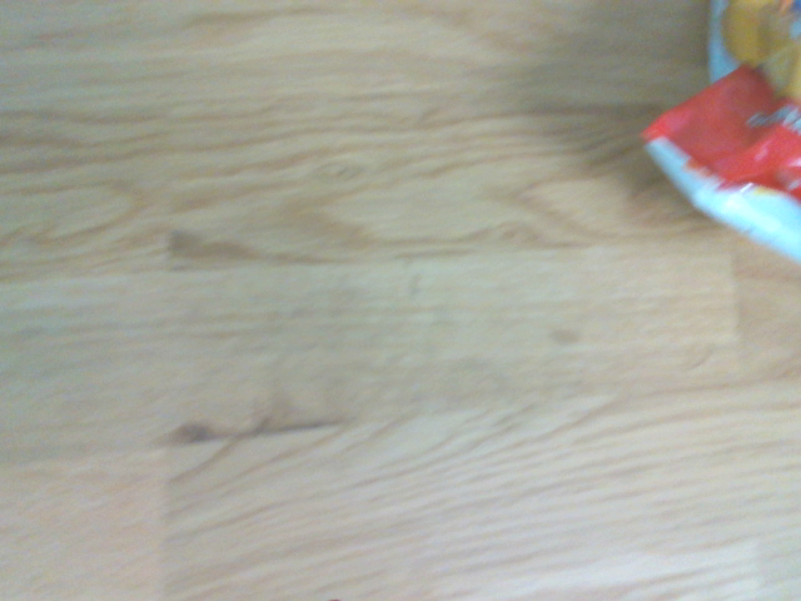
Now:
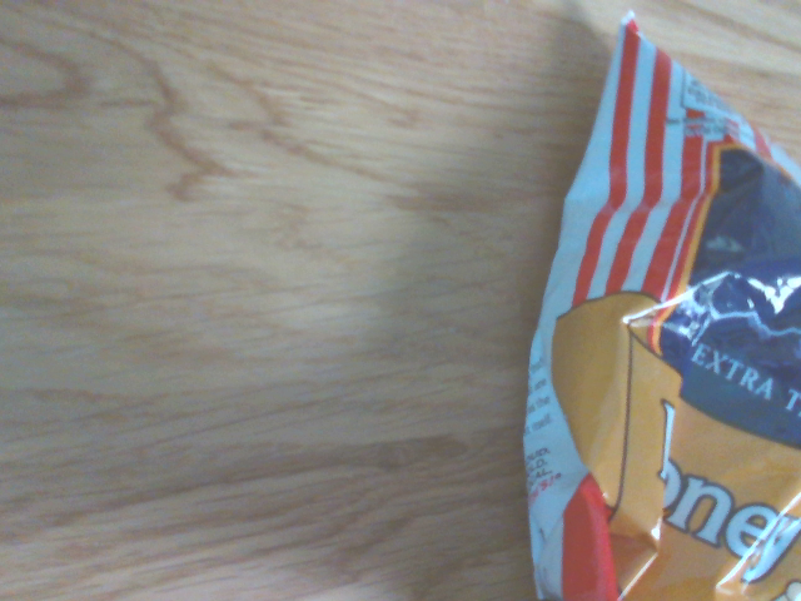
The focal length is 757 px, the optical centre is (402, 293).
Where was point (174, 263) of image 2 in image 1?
out of view
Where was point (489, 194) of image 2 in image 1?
out of view
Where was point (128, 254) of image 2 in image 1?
out of view
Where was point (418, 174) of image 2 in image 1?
out of view
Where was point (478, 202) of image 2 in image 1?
out of view
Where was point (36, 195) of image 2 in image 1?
out of view
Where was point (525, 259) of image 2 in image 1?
out of view
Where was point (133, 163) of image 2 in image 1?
out of view
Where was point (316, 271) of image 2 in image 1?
out of view
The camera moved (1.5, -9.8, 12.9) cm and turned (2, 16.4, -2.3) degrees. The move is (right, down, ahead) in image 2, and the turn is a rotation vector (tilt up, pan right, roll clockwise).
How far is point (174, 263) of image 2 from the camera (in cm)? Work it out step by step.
Same point in image 1: out of view, so can't triangulate
Estimated depth ≈ 15.9 cm
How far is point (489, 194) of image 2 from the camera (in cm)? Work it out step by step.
Same point in image 1: out of view, so can't triangulate
Estimated depth ≈ 20.0 cm
